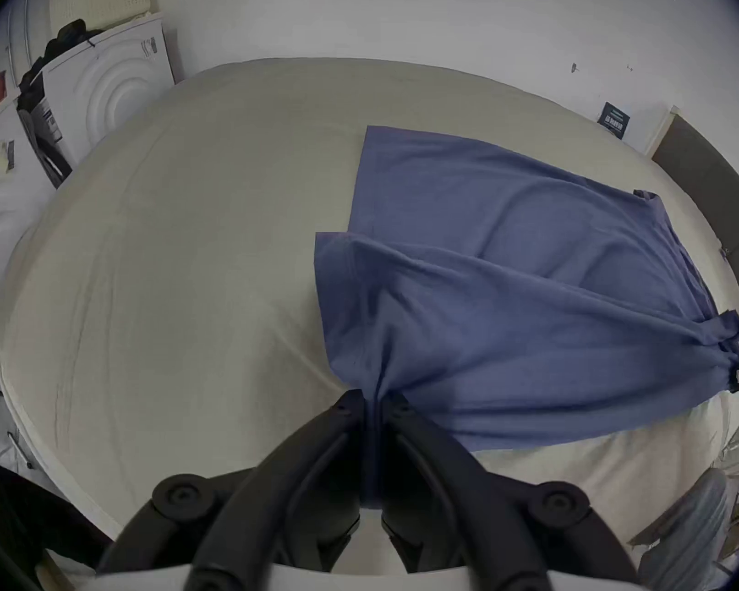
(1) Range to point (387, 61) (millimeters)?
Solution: That's 629mm.
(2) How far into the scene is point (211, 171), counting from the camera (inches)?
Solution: Roughly 9.6in from the viewpoint.
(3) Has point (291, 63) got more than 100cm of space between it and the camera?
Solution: Nope
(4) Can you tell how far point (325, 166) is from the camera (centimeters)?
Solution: 24.6cm from the camera.
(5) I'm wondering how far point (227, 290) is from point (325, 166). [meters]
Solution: Close to 0.161m.
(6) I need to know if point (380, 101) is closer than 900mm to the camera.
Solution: Yep
